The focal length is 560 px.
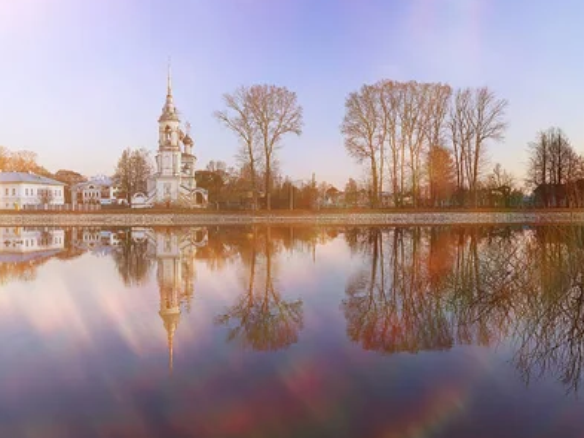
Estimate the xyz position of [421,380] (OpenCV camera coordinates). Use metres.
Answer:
(1.67, 2.11, 7.52)

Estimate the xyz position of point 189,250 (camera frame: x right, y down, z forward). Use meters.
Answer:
(-4.54, 1.38, 24.61)

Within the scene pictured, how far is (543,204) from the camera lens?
63184 mm

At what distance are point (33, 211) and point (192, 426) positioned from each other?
5631 cm

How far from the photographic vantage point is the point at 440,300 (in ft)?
41.1

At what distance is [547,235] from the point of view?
52.0 feet

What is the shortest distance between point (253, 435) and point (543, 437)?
9.71 feet

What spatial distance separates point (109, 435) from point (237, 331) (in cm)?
430

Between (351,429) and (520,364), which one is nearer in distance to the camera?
(351,429)

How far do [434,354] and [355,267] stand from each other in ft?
32.5

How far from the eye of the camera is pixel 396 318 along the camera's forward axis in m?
11.0

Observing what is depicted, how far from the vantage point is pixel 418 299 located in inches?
500

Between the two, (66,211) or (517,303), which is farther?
(66,211)

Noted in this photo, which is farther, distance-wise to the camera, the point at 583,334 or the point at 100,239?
the point at 100,239

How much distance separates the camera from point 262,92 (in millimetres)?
52799

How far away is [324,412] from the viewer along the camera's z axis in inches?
255

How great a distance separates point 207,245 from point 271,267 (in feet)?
30.2

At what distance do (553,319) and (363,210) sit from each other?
4475cm

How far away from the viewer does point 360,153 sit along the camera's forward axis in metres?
54.2

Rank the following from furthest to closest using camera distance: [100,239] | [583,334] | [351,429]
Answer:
[100,239] → [583,334] → [351,429]

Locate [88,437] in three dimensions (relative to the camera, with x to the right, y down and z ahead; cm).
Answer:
(-207, 222, 565)

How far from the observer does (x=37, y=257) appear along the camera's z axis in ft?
73.1

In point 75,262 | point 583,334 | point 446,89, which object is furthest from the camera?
point 446,89
